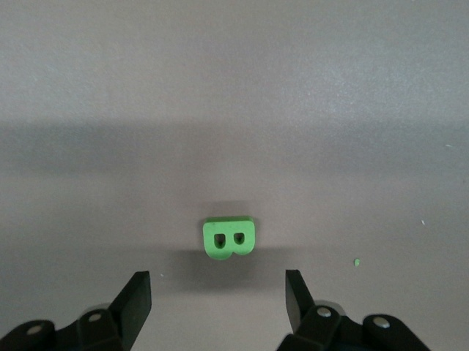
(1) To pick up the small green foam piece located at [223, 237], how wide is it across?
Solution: 3.0 centimetres
